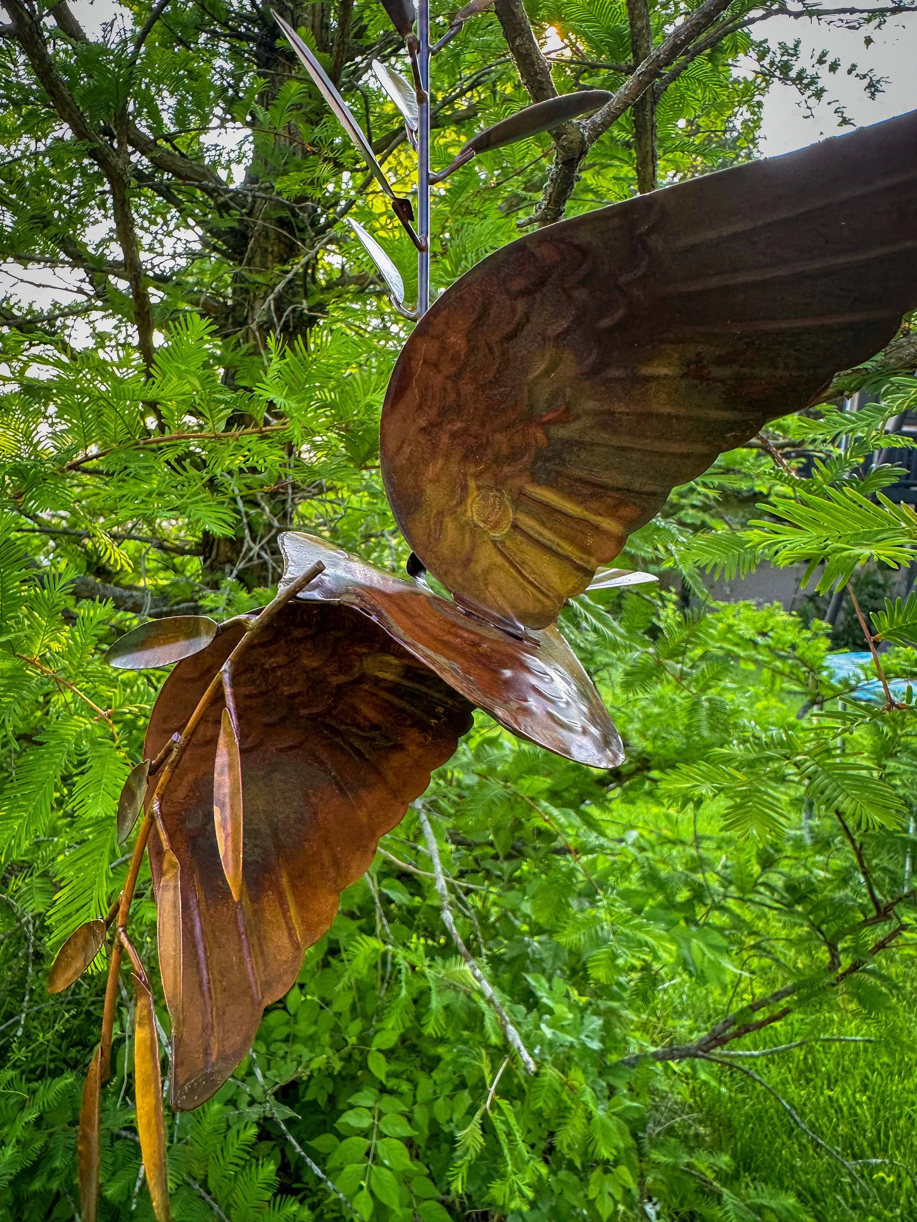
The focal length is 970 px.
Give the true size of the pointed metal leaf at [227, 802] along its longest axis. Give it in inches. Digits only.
2.4
